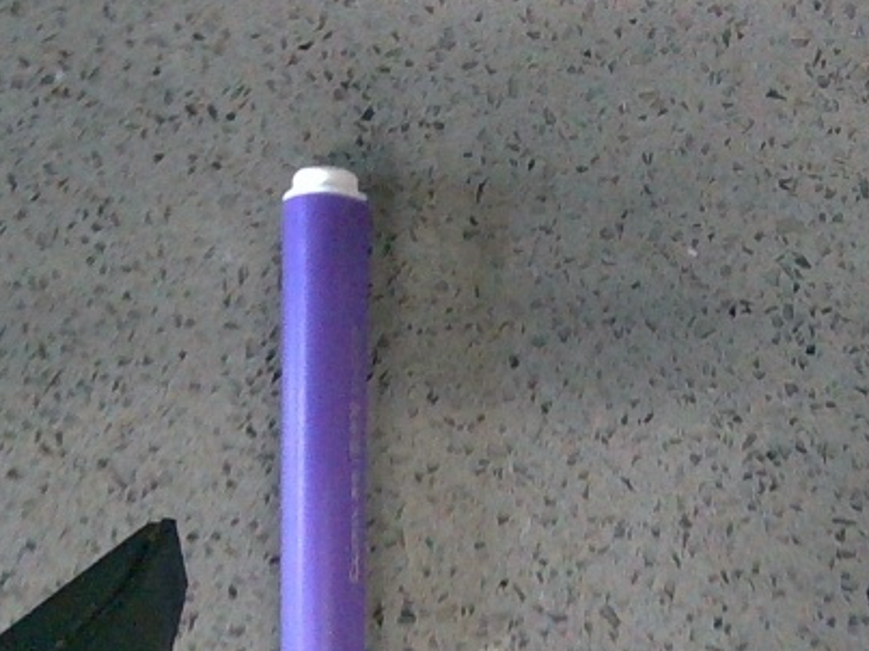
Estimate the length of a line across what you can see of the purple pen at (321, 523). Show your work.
Real size ≈ 1.4 cm
Endpoints: (282, 523), (364, 524)
Size in pixels = √((364 − 282)² + (524 − 523)²) = 82 px
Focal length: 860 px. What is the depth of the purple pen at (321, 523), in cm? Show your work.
Depth = focal length × real size ÷ size in pixels = 860 × 1.4 ÷ 82 = 14.7 cm
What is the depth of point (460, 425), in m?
0.16
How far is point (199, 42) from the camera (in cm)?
16.6
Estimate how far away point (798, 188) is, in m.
0.17
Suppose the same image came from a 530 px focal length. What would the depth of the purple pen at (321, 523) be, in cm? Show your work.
Depth = focal length × real size ÷ size in pixels = 530 × 1.4 ÷ 82 = 9.0 cm
